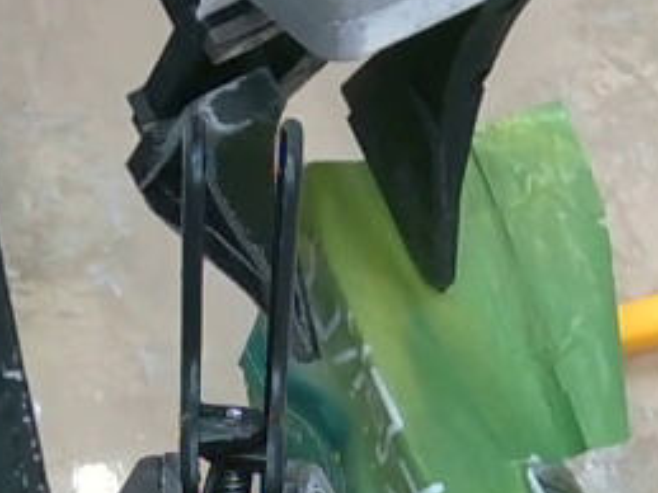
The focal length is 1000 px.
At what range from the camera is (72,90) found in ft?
2.119

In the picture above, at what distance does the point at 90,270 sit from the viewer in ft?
1.884

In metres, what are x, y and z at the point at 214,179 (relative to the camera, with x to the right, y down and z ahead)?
(-0.029, -0.017, 0.255)

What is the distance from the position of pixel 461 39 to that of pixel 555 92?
0.364m

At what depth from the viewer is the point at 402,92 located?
1.005 feet

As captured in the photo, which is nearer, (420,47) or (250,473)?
(250,473)

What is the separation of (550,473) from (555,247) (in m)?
0.081

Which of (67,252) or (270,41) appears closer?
(270,41)

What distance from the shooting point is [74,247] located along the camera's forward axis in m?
0.583

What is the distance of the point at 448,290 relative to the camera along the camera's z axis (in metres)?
0.348

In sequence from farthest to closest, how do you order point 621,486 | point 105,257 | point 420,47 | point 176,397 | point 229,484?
point 105,257 → point 176,397 → point 621,486 → point 420,47 → point 229,484

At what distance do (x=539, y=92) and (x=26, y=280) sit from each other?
324 mm

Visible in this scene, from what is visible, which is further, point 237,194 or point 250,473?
point 237,194

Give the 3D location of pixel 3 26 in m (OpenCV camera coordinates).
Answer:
(-0.220, -0.148, 0.678)

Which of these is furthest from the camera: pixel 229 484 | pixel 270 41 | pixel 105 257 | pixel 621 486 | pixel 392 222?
pixel 105 257

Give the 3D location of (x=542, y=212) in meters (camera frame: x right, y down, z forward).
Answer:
(0.075, -0.011, 0.366)

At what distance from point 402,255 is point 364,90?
0.188ft

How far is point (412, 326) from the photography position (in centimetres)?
33.2

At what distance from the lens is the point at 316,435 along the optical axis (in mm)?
384

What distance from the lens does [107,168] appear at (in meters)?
0.611

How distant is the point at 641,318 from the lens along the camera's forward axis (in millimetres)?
507

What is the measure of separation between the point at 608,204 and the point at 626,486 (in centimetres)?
16.4

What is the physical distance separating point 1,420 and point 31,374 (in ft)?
0.102
